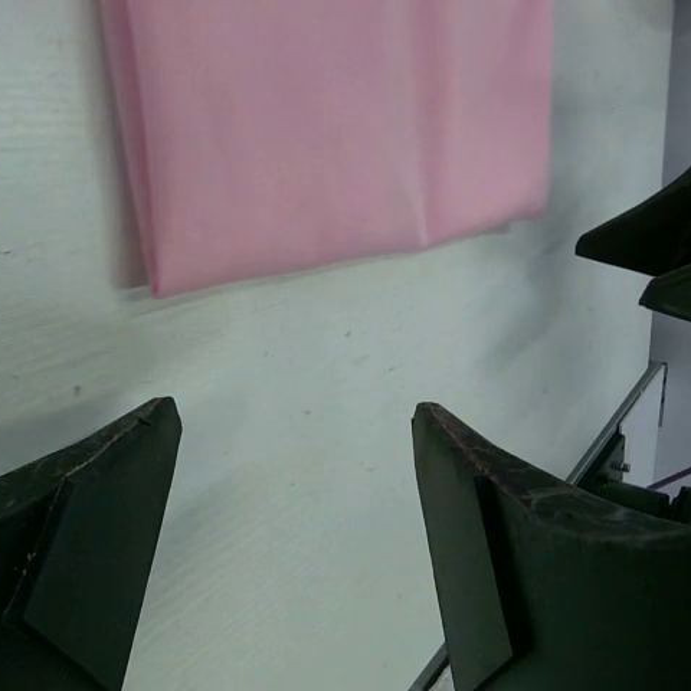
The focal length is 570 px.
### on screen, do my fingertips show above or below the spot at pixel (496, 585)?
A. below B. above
B

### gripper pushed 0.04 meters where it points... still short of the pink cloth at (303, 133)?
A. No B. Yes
B

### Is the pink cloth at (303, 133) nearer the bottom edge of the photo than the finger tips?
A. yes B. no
B

